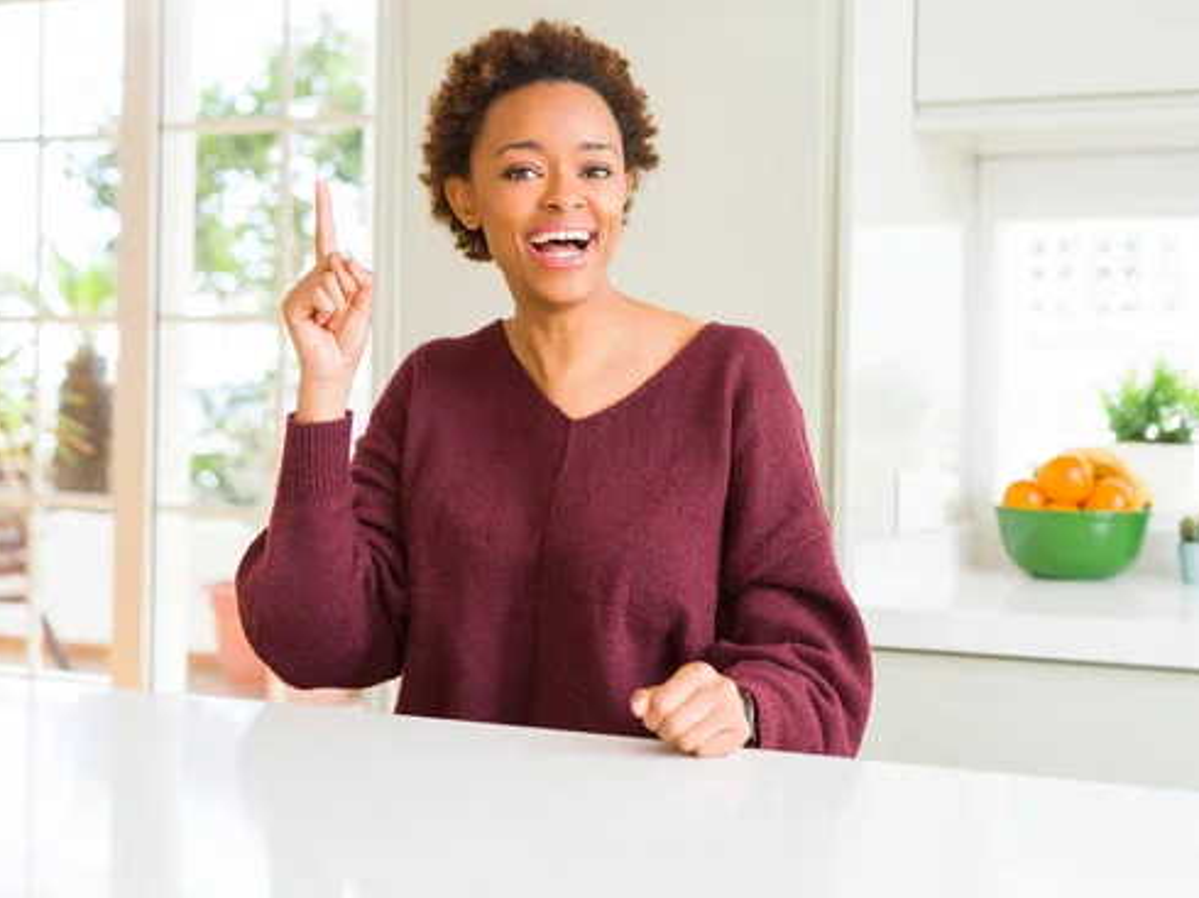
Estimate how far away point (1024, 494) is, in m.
2.697
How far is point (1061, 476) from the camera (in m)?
2.678
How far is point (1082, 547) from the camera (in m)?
2.650
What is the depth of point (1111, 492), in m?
2.670
